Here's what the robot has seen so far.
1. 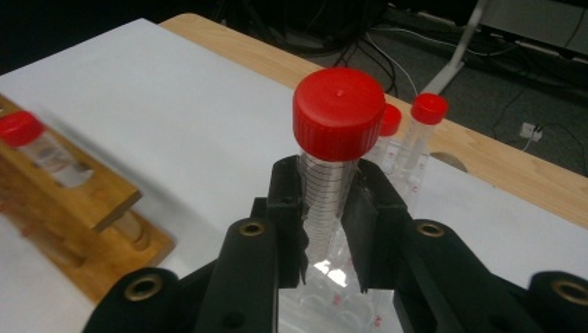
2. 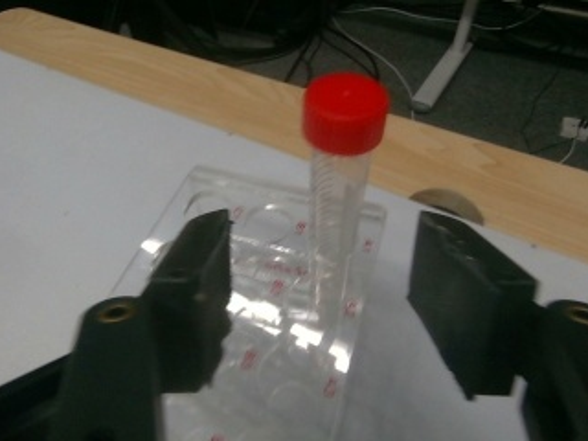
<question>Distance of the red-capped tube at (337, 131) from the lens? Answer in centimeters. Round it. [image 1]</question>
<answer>~5 cm</answer>
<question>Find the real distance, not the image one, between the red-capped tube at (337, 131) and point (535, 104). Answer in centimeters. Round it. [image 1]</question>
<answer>~173 cm</answer>
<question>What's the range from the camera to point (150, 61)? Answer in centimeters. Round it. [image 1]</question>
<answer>~44 cm</answer>
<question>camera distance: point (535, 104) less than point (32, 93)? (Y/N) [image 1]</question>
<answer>N</answer>
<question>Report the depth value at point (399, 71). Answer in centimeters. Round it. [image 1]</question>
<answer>~153 cm</answer>
